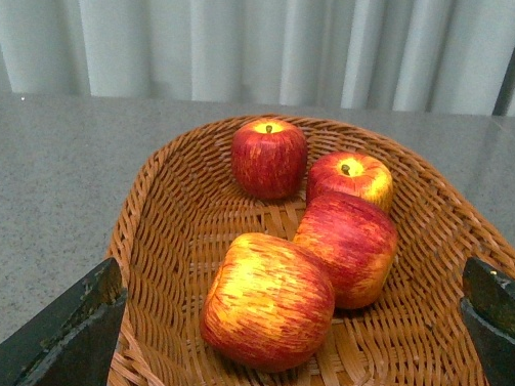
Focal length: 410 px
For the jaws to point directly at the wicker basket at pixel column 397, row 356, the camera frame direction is down.
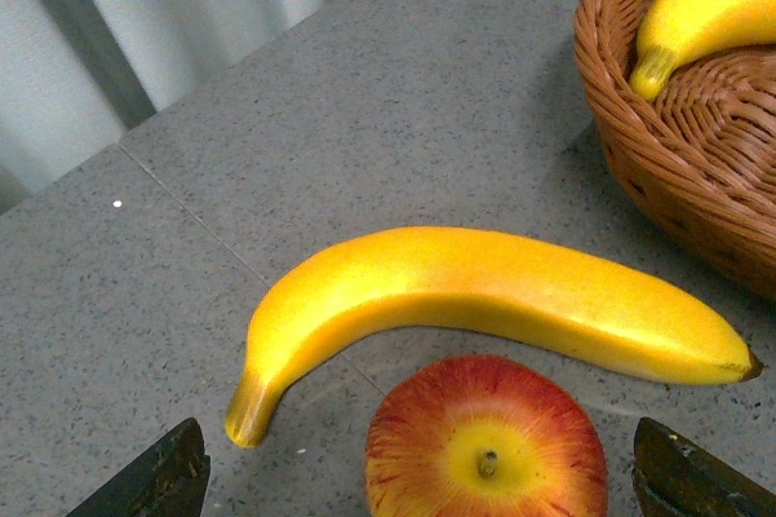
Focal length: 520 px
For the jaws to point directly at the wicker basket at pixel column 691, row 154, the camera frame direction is up.
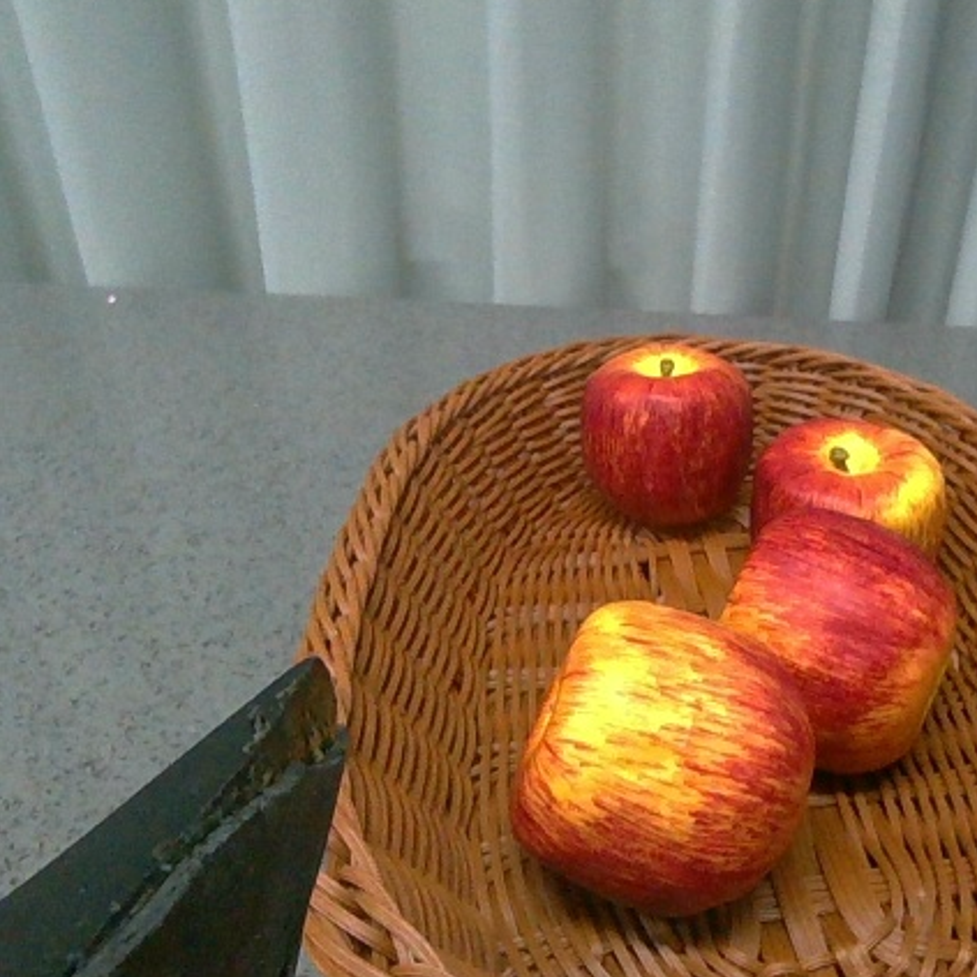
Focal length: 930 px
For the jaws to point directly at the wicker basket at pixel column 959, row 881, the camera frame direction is down.
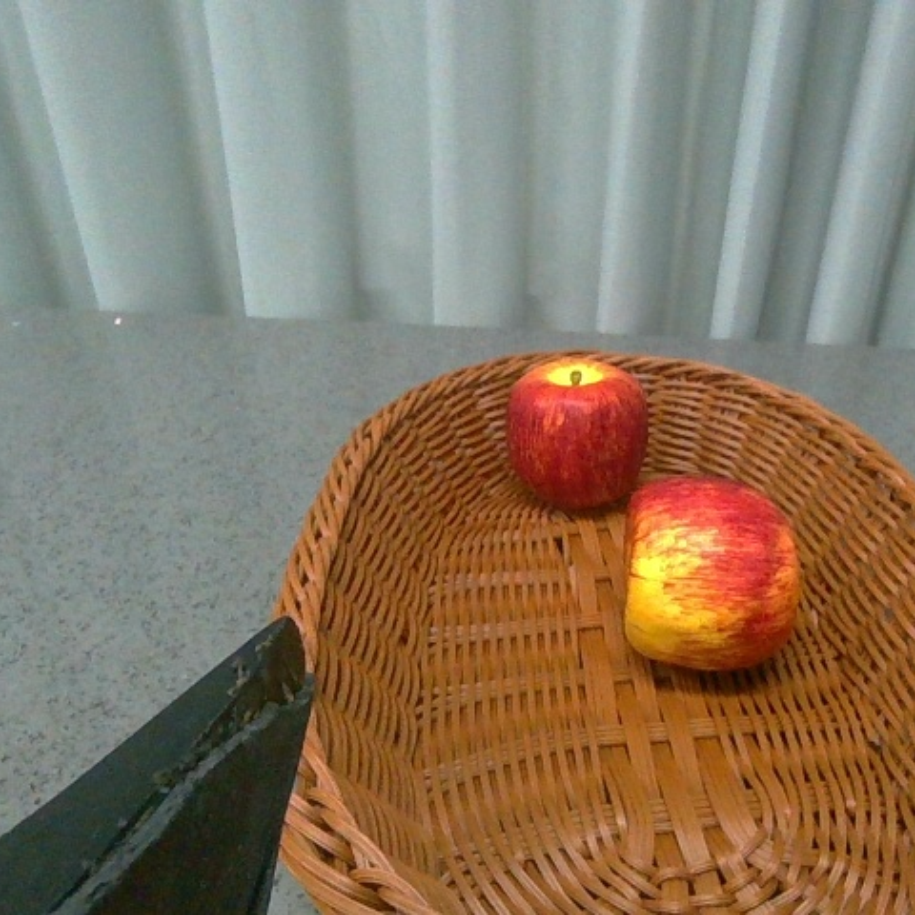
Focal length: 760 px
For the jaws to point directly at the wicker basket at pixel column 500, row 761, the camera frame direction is down.
